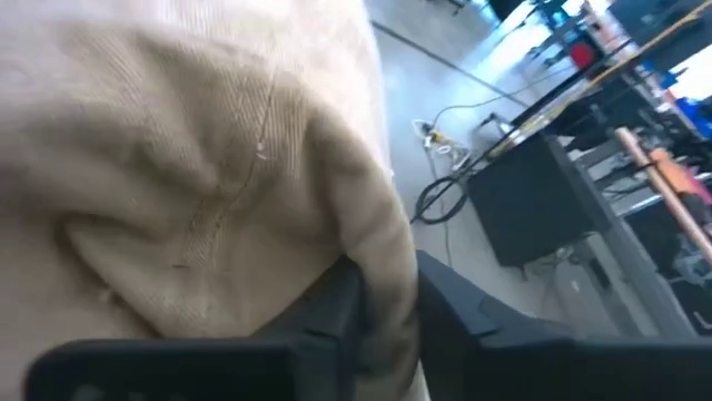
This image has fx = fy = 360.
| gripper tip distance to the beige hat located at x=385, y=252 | 18 mm. |
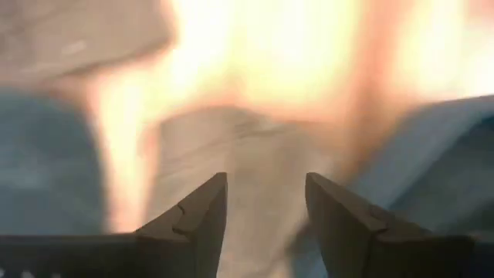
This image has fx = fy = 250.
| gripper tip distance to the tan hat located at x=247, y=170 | 140 mm. |
